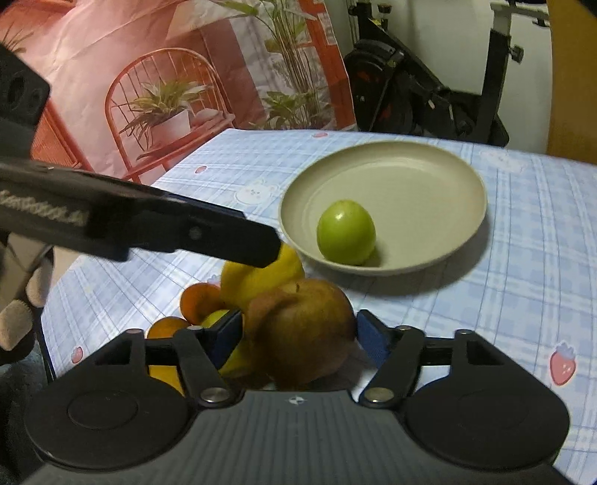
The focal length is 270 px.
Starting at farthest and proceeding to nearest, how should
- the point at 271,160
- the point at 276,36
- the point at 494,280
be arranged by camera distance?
the point at 276,36, the point at 271,160, the point at 494,280

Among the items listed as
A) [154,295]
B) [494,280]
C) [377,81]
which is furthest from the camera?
[377,81]

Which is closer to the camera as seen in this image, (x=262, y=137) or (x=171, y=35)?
(x=262, y=137)

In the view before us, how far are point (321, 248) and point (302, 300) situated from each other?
0.279 feet

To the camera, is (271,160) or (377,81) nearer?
(271,160)

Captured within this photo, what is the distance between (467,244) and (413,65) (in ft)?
2.99

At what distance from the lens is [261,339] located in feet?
0.40

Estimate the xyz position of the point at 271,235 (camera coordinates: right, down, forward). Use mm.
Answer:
(-10, -4, 113)

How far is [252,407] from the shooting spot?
0.05 metres

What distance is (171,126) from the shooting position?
805 millimetres

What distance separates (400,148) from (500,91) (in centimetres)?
64.8

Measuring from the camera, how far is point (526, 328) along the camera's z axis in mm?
130

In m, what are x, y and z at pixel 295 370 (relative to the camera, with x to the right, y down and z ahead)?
(0.000, 0.057, 0.118)

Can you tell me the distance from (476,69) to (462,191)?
1.02 metres

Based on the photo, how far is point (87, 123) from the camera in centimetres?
64.3

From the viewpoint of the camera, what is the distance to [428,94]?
62.4 cm

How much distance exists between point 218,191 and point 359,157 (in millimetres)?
202

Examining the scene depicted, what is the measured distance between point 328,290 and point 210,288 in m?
0.11

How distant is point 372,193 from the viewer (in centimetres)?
26.9

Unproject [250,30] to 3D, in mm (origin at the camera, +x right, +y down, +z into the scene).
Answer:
(-156, -737, 734)

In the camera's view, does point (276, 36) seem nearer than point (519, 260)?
No

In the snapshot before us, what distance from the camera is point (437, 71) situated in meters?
0.94

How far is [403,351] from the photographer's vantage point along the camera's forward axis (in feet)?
0.26
